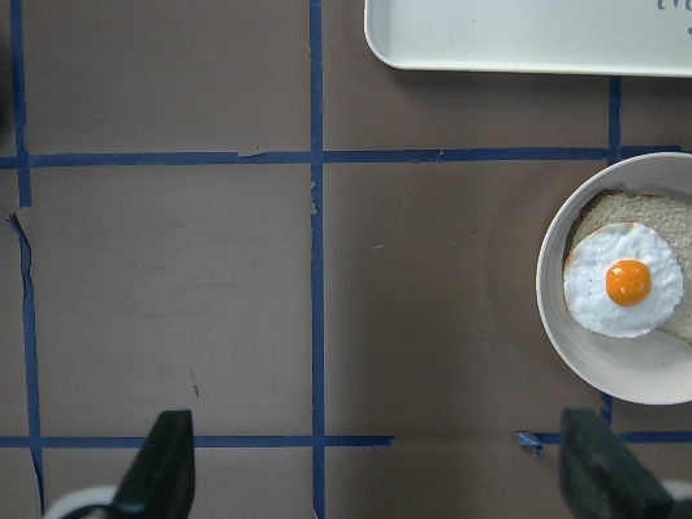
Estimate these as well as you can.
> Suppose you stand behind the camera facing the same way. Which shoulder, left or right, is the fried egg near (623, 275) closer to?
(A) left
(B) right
(B) right
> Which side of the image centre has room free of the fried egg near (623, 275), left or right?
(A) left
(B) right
(A) left
